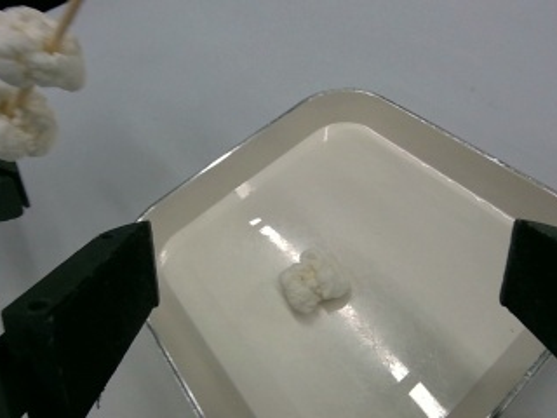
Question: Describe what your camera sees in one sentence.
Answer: Black gripper fingers are at the edges of the view over a shallow tray with a small, lumpy white piece in it, while more white lumps on thin wooden sticks are at the upper left.

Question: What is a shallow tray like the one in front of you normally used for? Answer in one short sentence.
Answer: It is normally used for holding or carrying food or other small items.

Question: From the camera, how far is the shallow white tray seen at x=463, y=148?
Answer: Roughly 0.16 m from the viewpoint.

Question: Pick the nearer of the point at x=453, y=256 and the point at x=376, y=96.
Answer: The closer one is the point at x=453, y=256.

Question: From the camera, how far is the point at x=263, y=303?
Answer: About 0.16 m from the camera.

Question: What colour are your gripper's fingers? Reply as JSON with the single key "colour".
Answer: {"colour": "black"}

